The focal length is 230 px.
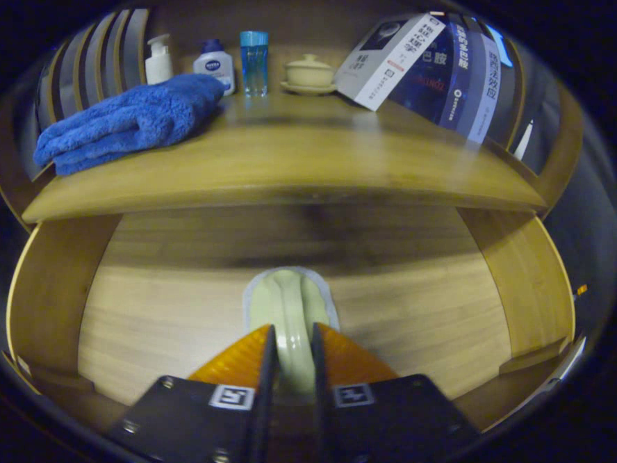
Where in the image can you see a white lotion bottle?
(215,66)

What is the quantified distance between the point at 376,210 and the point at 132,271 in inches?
11.79

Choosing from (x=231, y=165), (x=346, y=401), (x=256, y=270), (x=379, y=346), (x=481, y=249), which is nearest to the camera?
(x=346, y=401)

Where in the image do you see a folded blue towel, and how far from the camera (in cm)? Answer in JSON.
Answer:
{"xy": [130, 122], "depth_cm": 10.4}

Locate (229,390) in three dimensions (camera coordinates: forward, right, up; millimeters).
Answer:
(58, -27, -64)

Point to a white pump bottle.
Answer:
(159, 60)

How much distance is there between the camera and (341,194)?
0.384ft

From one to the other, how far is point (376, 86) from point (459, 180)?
6.81 inches

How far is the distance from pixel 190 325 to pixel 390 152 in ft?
0.74

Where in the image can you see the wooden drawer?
(53, 288)

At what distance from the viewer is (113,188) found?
0.11 meters

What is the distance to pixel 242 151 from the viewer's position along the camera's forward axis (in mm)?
136

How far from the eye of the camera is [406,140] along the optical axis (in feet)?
0.57

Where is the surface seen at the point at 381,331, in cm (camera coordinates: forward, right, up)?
(16.9, 6.4, -9.6)

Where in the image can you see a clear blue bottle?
[255, 61]

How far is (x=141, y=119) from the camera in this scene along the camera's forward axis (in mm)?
107

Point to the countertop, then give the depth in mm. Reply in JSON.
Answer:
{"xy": [290, 171], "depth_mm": 121}

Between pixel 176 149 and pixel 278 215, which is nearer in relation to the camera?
pixel 176 149

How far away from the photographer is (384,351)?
0.16 m

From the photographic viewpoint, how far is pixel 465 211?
0.27 meters

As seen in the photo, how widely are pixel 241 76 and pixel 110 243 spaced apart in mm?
360

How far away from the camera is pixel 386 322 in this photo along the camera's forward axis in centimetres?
17.5

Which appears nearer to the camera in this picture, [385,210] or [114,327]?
[114,327]
